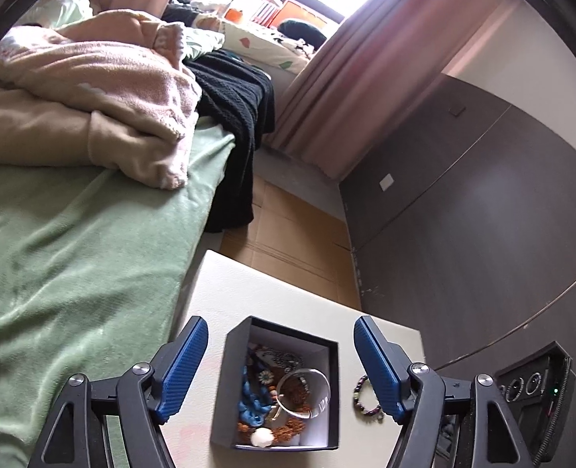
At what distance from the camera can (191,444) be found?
0.14 metres

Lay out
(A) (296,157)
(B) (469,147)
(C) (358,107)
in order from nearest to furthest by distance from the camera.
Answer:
(B) (469,147) → (C) (358,107) → (A) (296,157)

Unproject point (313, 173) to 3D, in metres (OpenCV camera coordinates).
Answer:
(0.175, -0.415, 1.645)

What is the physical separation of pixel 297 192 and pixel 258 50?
932 millimetres

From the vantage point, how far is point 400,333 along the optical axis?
0.39 metres

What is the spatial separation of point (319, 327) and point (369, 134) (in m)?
1.43

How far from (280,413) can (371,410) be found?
156mm

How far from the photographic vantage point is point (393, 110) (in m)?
1.28

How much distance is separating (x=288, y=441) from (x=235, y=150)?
1.899 feet

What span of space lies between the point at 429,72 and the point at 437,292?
128.5 cm

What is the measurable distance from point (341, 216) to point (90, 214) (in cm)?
142.1

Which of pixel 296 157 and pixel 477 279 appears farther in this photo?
pixel 296 157

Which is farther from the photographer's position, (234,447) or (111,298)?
(111,298)

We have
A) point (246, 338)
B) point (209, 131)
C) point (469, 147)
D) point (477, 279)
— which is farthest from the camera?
point (469, 147)

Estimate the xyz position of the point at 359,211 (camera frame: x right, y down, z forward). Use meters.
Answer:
(0.424, -0.135, 1.419)

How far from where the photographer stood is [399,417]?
0.06 meters

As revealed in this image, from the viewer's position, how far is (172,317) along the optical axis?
0.739ft

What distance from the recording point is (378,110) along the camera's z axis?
1298 mm

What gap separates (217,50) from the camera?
3.050 feet

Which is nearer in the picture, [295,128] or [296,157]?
[295,128]

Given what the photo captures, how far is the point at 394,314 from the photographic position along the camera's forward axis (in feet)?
2.91

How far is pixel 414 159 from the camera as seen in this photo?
3.747ft

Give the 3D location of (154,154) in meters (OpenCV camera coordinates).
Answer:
(-0.180, -0.112, 0.287)
